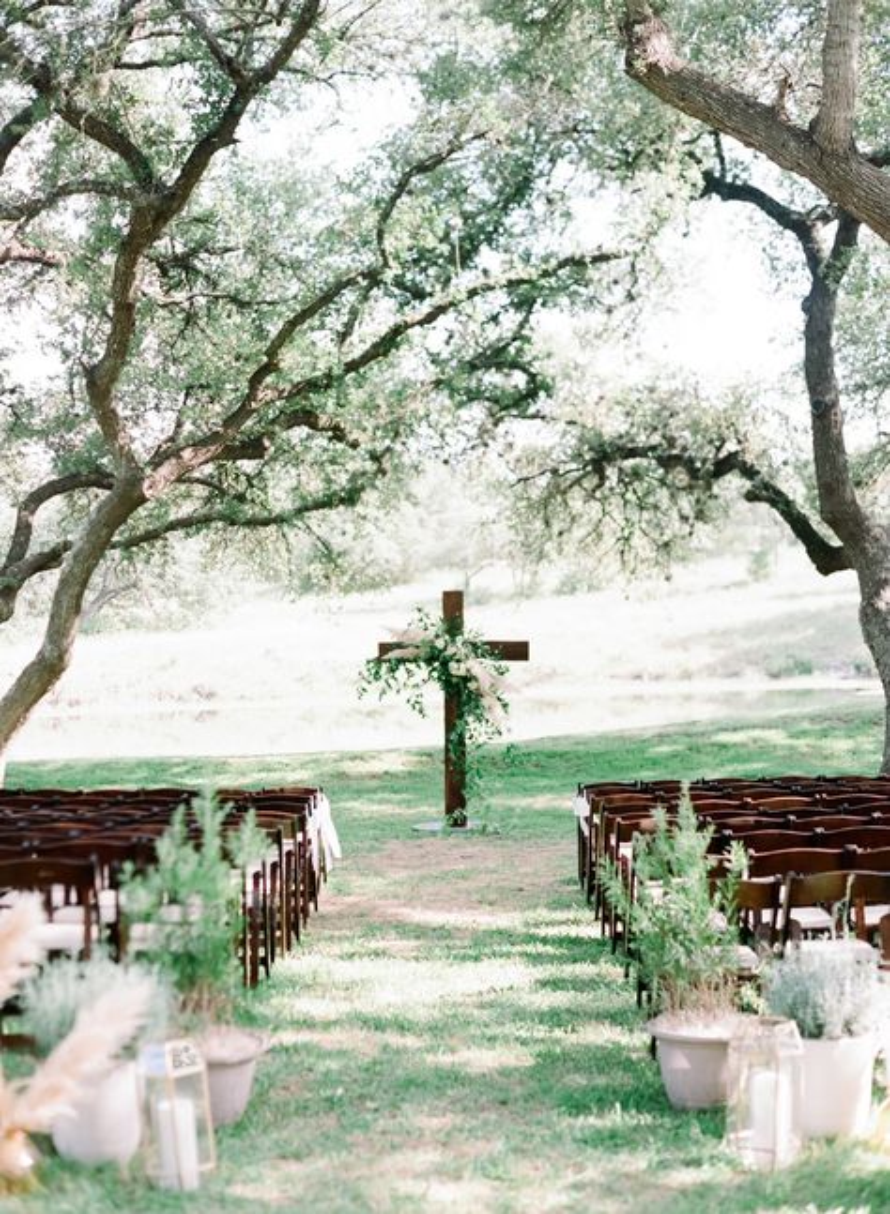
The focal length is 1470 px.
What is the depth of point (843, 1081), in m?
5.539
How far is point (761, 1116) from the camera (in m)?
5.301
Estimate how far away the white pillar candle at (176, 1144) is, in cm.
505.1
